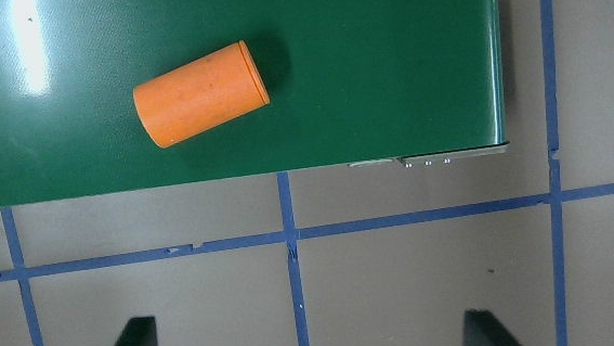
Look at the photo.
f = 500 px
In gripper coordinates, the offset from the fingertips to the orange cylinder seen at (218,88) is 4.6 centimetres left, 7.4 centimetres up and 17.9 centimetres forward.
